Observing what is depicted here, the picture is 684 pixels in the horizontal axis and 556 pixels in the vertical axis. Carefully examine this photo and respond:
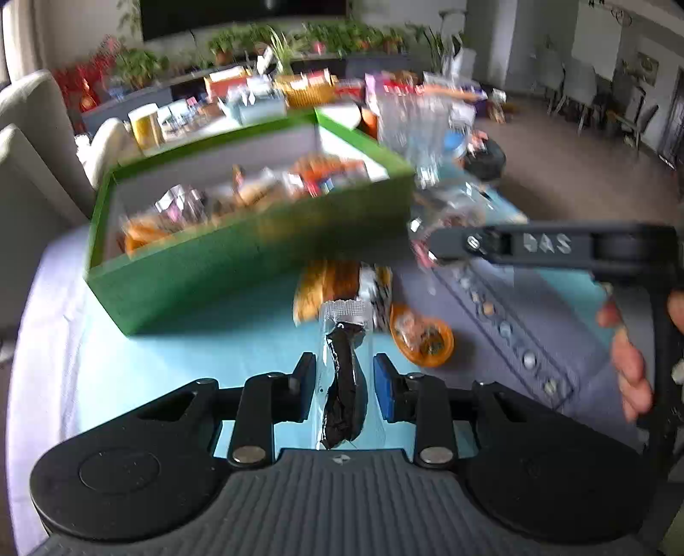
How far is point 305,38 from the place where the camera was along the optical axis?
196.7 cm

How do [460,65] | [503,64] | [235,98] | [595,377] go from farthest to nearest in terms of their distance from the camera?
1. [503,64]
2. [460,65]
3. [235,98]
4. [595,377]

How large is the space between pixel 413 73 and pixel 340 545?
10.769 feet

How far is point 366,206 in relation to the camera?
26.0cm

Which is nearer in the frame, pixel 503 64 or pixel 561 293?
pixel 561 293

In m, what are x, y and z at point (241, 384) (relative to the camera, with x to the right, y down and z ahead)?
(-0.066, 0.064, 0.197)

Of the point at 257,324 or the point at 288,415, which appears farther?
the point at 257,324

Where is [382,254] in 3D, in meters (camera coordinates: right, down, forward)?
(0.036, -0.029, 0.284)

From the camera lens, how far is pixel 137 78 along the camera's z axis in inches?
58.60

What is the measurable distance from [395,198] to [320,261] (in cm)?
8.7

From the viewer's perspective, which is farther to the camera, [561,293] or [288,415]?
[561,293]

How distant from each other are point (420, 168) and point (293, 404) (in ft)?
1.081

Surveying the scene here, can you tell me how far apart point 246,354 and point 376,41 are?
2.783 meters

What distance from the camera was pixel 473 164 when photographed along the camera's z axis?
842 mm

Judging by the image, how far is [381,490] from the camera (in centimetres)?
5.0

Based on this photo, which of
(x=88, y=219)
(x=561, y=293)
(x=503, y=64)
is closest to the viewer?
(x=561, y=293)

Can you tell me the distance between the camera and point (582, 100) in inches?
96.37

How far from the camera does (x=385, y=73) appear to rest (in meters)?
2.223

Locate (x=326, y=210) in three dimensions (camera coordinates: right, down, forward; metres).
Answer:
(-0.012, -0.059, 0.240)

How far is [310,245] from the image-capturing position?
0.258 meters

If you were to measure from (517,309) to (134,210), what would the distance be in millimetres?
437

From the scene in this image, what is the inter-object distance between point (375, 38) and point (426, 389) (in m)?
2.837

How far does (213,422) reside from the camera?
0.080 m
